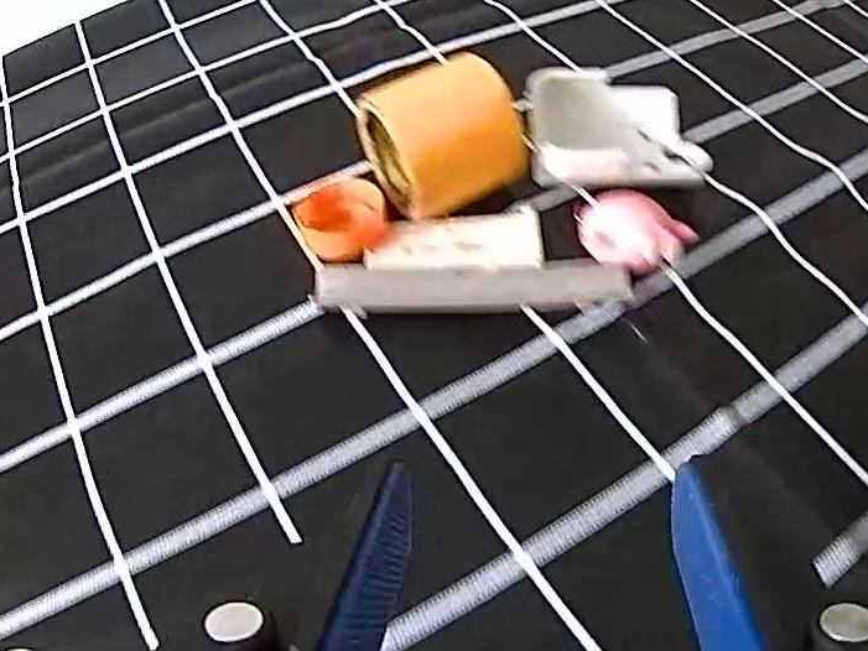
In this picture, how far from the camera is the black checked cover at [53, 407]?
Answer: 198 millimeters
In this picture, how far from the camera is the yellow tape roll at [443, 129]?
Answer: 229 millimeters
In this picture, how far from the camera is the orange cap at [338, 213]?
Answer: 242 millimeters
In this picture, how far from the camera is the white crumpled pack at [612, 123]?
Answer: 287 millimeters
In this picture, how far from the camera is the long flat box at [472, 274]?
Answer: 230 millimeters
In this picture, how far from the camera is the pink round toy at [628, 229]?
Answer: 232 millimeters
